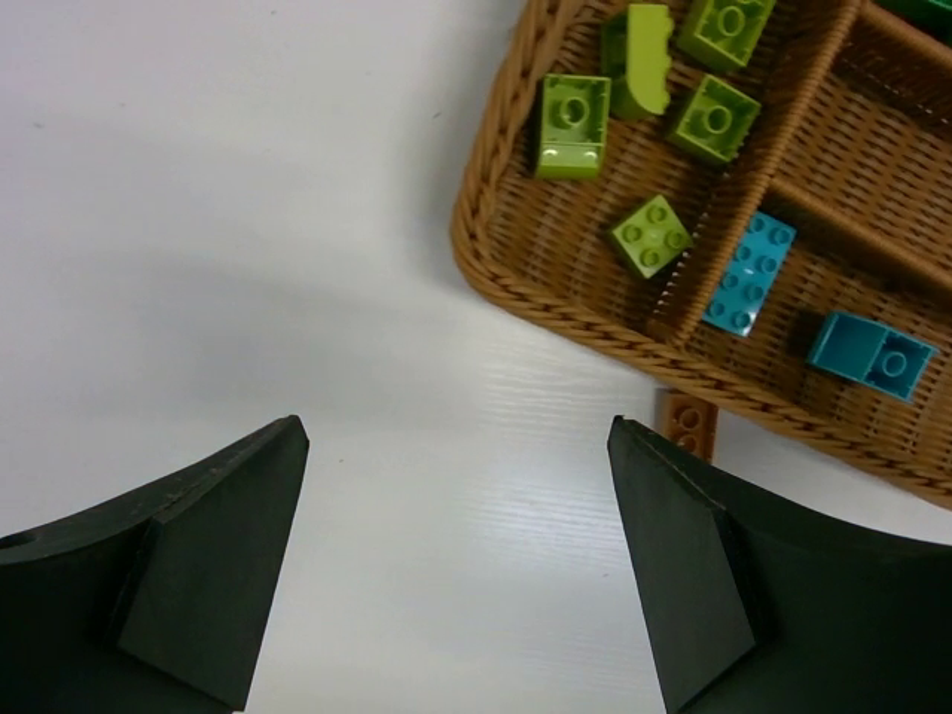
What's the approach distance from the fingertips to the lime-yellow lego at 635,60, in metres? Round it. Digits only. 0.19
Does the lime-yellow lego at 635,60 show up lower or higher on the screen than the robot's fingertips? higher
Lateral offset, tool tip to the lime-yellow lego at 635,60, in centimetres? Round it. right 8
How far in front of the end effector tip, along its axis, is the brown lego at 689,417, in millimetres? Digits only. 110
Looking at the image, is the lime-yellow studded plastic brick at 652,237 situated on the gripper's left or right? right
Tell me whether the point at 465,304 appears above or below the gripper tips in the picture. above
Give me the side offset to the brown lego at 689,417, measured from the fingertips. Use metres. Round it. right 0.13
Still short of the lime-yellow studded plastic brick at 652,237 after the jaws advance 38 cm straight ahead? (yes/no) no
